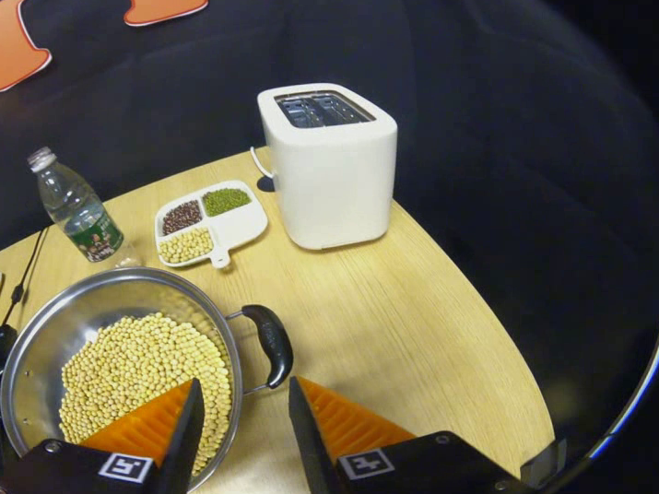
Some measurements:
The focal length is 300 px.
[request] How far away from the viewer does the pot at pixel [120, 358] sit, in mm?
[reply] About 225 mm.
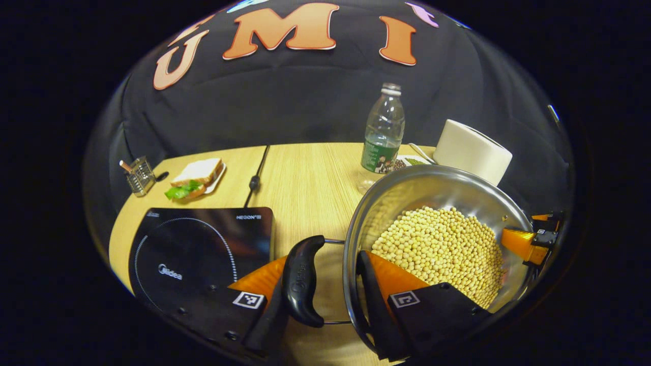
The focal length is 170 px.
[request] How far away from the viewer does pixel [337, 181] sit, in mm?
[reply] About 345 mm.
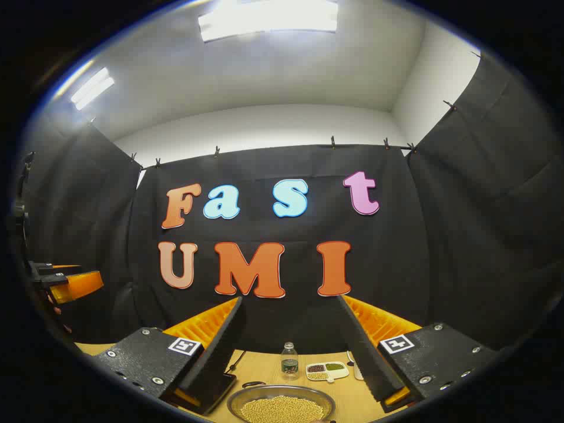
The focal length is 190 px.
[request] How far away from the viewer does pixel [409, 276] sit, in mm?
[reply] About 770 mm.
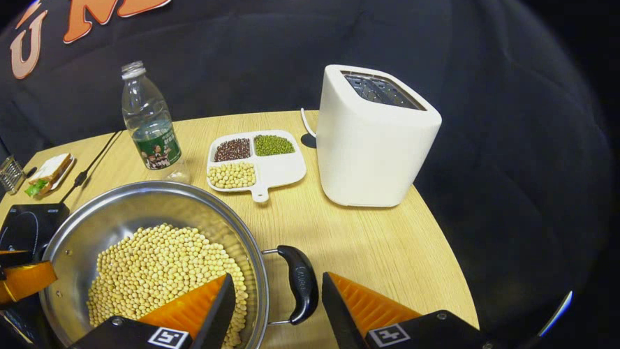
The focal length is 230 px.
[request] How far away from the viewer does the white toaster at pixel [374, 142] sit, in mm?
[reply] About 229 mm.
